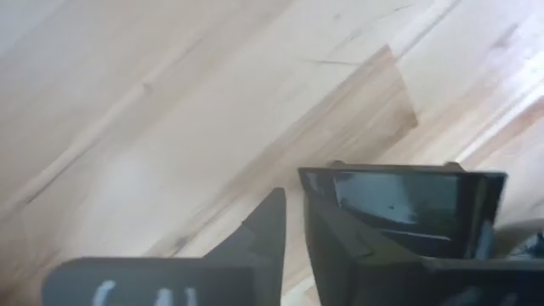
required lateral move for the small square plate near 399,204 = right
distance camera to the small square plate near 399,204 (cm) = 10
